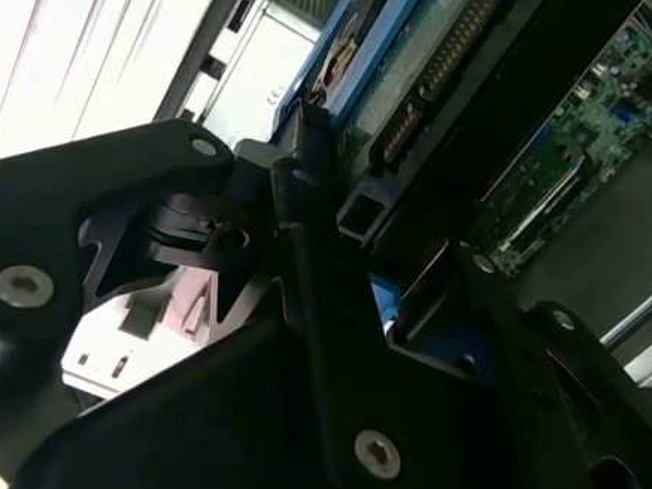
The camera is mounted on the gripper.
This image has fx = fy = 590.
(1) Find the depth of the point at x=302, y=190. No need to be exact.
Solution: The point at x=302, y=190 appears at a camera distance of 11 centimetres.
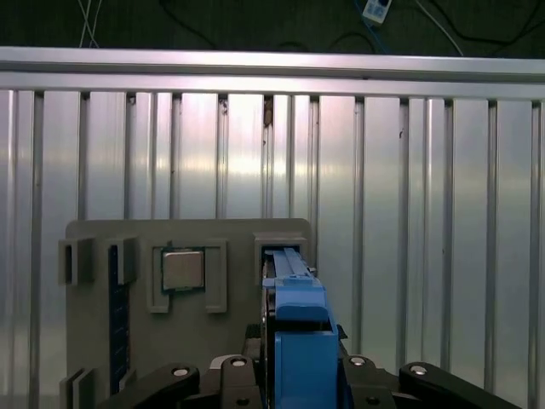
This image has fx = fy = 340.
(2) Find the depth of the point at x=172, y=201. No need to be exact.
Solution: The point at x=172, y=201 appears at a camera distance of 29 centimetres.
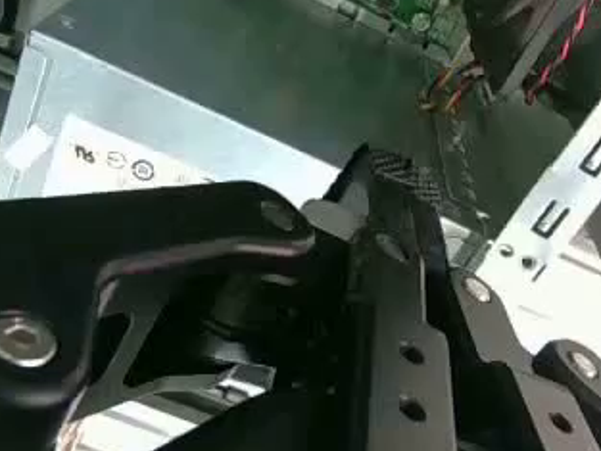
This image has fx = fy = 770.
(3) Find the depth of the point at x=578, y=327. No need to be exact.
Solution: The point at x=578, y=327 appears at a camera distance of 44 centimetres.
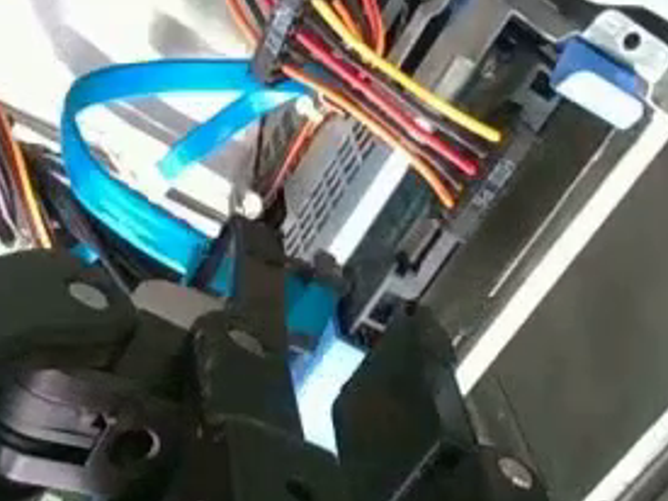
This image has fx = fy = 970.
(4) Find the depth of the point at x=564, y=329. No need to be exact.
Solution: The point at x=564, y=329 appears at a camera distance of 30 centimetres.
